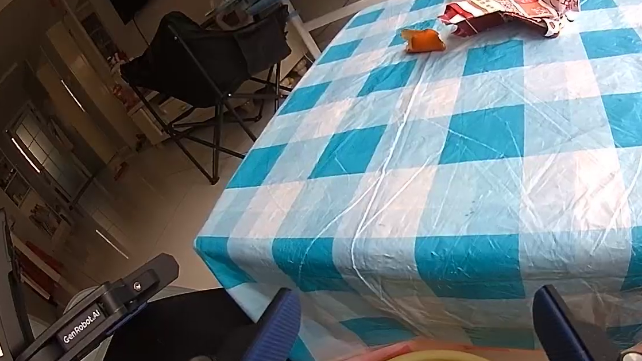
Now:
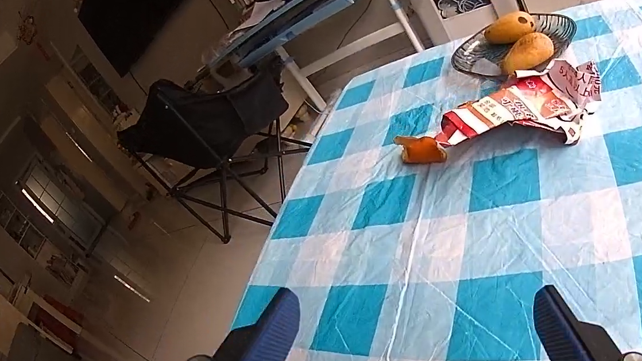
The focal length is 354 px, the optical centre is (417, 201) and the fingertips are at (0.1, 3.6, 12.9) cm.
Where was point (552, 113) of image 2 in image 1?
[537, 15]
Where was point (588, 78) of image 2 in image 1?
out of view
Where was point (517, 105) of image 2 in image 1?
[507, 3]
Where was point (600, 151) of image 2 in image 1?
[576, 41]
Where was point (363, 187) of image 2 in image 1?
[369, 72]
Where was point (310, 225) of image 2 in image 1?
[317, 100]
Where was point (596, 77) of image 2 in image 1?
out of view
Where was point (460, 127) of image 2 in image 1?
[460, 12]
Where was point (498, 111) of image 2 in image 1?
[492, 4]
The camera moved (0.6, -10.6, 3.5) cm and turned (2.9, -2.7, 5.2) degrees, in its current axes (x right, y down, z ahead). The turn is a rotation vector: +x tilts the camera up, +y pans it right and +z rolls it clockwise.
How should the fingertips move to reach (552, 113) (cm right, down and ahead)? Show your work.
In image 1: (537, 15)
Lens distortion: too large to triangulate
Depth ≈ 26.2 cm
Right of the camera ≈ 10.8 cm
Down from the camera ≈ -7.0 cm
Offset = (right, down, depth) − fingertips = (10.8, -7.0, 26.2) − (0.1, 3.6, 12.9) = (10.7, -10.6, 13.3) cm
Between the fingers? no
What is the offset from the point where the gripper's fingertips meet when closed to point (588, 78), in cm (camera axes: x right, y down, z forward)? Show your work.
In image 1: out of view, so can't triangulate
Depth ≈ 24.2 cm
Right of the camera ≈ 13.5 cm
Down from the camera ≈ -9.6 cm
Offset = (right, down, depth) − fingertips = (13.5, -9.6, 24.2) − (0.1, 3.6, 12.9) = (13.4, -13.2, 11.3) cm
Between the fingers? no
